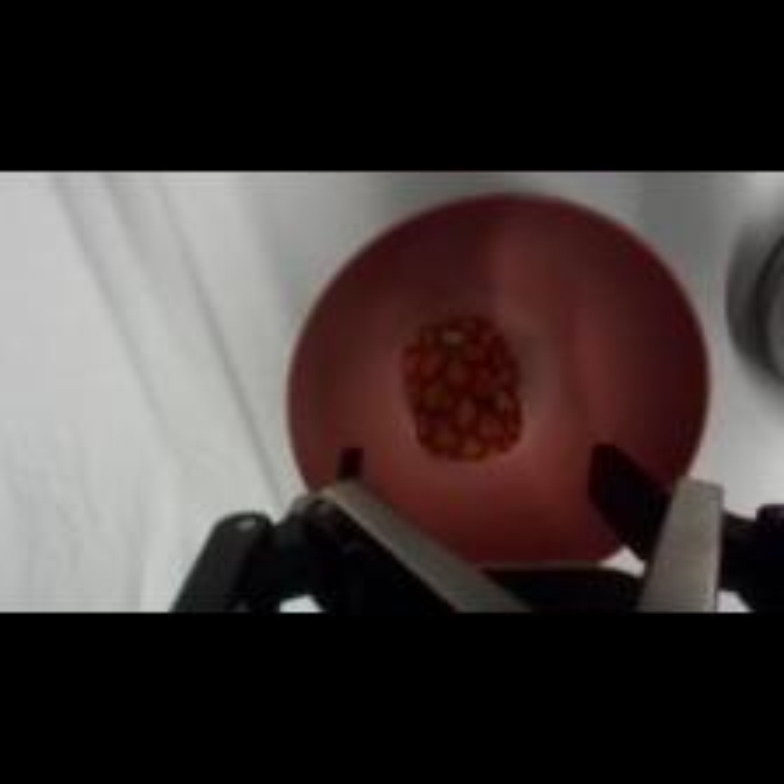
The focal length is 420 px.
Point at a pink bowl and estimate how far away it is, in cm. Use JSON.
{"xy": [607, 341], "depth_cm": 20.5}
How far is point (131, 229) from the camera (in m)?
0.218
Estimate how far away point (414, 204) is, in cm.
20.9
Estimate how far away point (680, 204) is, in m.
0.203
